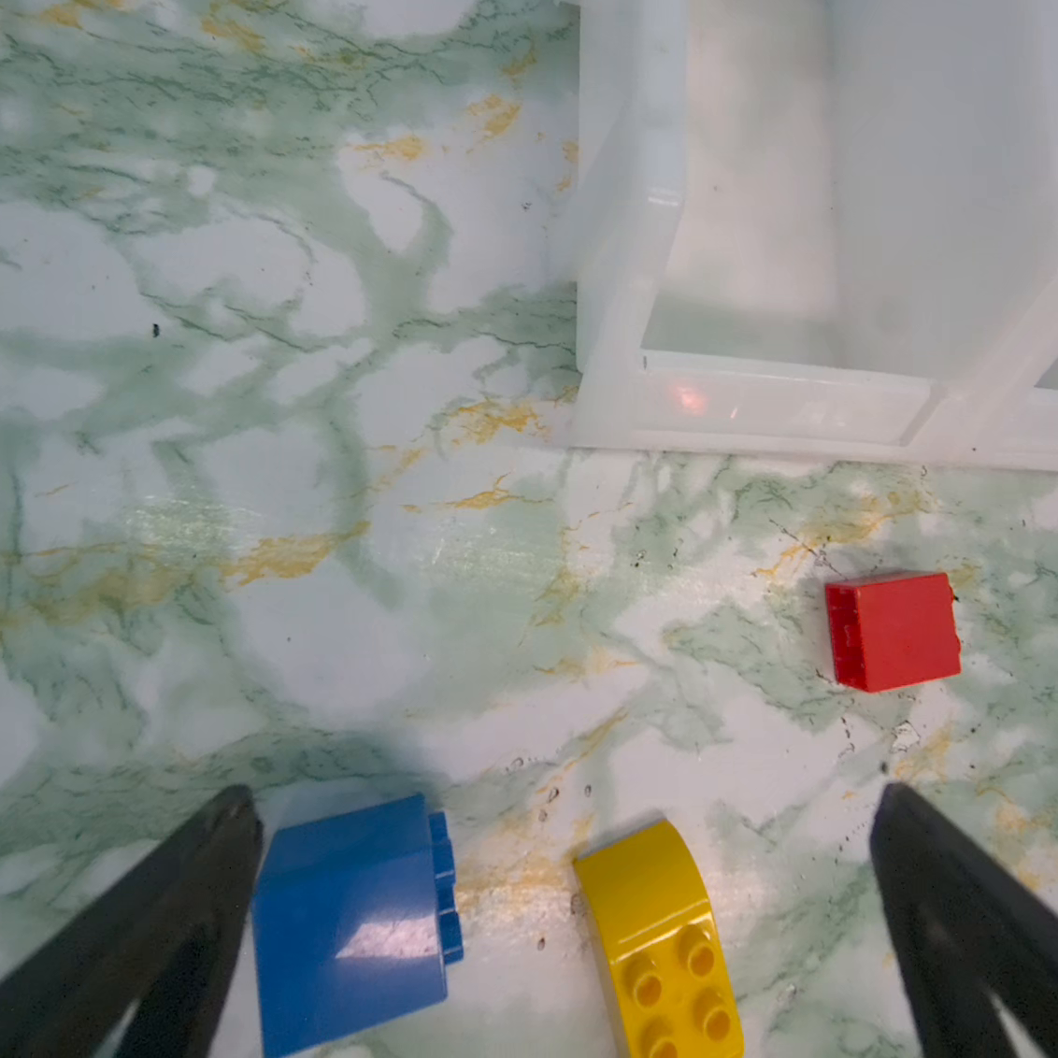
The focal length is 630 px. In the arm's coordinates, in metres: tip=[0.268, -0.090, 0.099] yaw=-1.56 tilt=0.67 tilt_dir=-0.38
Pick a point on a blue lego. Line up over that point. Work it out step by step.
Blue lego: at (358, 923)
Spot straight below the gripper: (461, 694)
Offset right in the image ≈ -0.027 m
Offset up in the image ≈ -0.039 m
Image right, in the arm's axes = (cos(yaw), sin(yaw)) = (cos(-1.56), sin(-1.56)) = (0.011, -1.000)
Image up, in the arm's axes = (-sin(yaw), cos(yaw)) = (1.000, 0.011)
Move = offset right · image right + offset up · image up = -0.027 · (0.011, -1.000) + (-0.039) · (1.000, 0.011) = (-0.039, 0.027) m
New position = tip + move = (0.268, -0.090) + (-0.039, 0.027) = (0.229, -0.063) m
Distance to move = √((-0.039)² + 0.027²) = 0.047 m
Lined up already (within 0.02 m)? 0.047 ≥ 0.02, so no
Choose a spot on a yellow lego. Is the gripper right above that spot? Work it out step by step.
Yellow lego: at (638, 877)
Spot straight below the gripper: (461, 694)
Offset right in the image ≈ 0.049 m
Offset up in the image ≈ -0.048 m
Image right, in the arm's axes = (cos(yaw), sin(yaw)) = (cos(-1.56), sin(-1.56)) = (0.011, -1.000)
Image up, in the arm's axes = (-sin(yaw), cos(yaw)) = (1.000, 0.011)
Move = offset right · image right + offset up · image up = 0.049 · (0.011, -1.000) + (-0.048) · (1.000, 0.011) = (-0.047, -0.050) m
New position = tip + move = (0.268, -0.090) + (-0.047, -0.050) = (0.221, -0.140) m
Distance to move = √((-0.047)² + (-0.050)²) = 0.069 m
Lined up (within 0.02 m)? 0.069 ≥ 0.02, so no
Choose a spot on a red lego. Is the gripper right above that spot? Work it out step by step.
Red lego: at (893, 635)
Spot straight below the gripper: (461, 694)
Offset right in the image ≈ 0.138 m
Offset up in the image ≈ 0.013 m
Image right, in the arm's axes = (cos(yaw), sin(yaw)) = (cos(-1.56), sin(-1.56)) = (0.011, -1.000)
Image up, in the arm's axes = (-sin(yaw), cos(yaw)) = (1.000, 0.011)
Move = offset right · image right + offset up · image up = 0.138 · (0.011, -1.000) + 0.013 · (1.000, 0.011) = (0.015, -0.138) m
New position = tip + move = (0.268, -0.090) + (0.015, -0.138) = (0.283, -0.228) m
Distance to move = √(0.015² + (-0.138)²) = 0.139 m
Lined up (within 0.02 m)? 0.139 ≥ 0.02, so no
